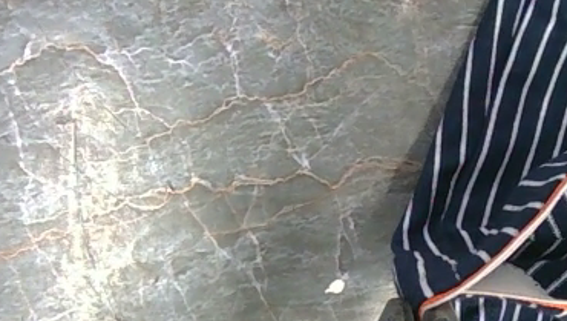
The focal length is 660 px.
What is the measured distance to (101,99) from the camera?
0.16m

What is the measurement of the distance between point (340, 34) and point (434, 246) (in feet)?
0.18

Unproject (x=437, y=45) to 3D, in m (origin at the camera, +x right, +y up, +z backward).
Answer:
(0.039, 0.029, -0.167)

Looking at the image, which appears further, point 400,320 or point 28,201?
point 28,201

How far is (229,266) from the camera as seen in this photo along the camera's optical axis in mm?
167

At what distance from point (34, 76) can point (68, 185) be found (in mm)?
24

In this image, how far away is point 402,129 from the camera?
0.551 feet

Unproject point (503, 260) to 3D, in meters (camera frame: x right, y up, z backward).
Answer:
(0.050, -0.023, -0.145)

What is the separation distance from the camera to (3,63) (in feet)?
0.53

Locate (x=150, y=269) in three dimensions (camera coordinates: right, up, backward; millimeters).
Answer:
(-31, -26, -166)

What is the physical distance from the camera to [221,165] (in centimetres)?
16.6

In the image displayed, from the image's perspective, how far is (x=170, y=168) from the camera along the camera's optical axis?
0.541 feet

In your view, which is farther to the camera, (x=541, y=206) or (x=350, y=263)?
(x=350, y=263)

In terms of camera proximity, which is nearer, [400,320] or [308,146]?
[400,320]

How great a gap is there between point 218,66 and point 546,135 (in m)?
0.08

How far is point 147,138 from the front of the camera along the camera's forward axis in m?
0.16

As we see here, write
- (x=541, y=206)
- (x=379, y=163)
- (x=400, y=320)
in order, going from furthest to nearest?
1. (x=379, y=163)
2. (x=541, y=206)
3. (x=400, y=320)

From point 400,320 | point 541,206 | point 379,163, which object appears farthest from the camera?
point 379,163

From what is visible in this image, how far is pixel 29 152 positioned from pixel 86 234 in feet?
0.07

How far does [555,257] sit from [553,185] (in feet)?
0.08

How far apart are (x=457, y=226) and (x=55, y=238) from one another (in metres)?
0.09

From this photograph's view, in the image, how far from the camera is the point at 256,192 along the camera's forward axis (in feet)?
0.55

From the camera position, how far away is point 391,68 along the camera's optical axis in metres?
0.17
